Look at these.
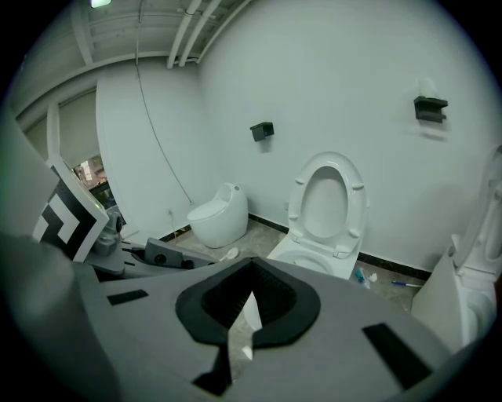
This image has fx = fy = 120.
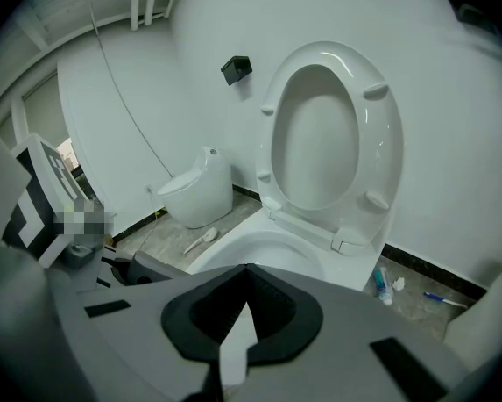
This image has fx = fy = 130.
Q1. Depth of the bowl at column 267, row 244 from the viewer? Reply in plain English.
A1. 43.9 centimetres.

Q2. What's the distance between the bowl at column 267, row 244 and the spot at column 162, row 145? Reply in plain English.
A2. About 169.5 centimetres.

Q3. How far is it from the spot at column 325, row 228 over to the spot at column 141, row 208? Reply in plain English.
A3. That's roughly 196.6 centimetres.

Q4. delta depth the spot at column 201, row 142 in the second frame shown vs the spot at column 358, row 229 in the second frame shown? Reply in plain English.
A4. The spot at column 201, row 142 in the second frame shown is farther by 139.5 centimetres.

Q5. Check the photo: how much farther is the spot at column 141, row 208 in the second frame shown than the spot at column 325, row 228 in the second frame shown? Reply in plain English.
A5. It's 113.2 centimetres deeper.

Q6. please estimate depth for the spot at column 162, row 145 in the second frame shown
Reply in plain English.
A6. I'd estimate 137.0 centimetres.

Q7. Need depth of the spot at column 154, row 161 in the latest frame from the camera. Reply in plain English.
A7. The depth is 137.8 centimetres.

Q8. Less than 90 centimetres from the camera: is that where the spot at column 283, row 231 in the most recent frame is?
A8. yes

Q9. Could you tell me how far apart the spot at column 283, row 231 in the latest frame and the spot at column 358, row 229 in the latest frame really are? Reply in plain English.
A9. I'd say 19.8 centimetres.

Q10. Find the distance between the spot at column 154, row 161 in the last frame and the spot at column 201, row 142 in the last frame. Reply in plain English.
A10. Best guess: 65.9 centimetres.

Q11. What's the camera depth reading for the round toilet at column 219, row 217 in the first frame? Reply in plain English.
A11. About 110.6 centimetres from the camera.

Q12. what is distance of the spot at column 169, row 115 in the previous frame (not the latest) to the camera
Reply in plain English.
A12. I'd estimate 123.8 centimetres.

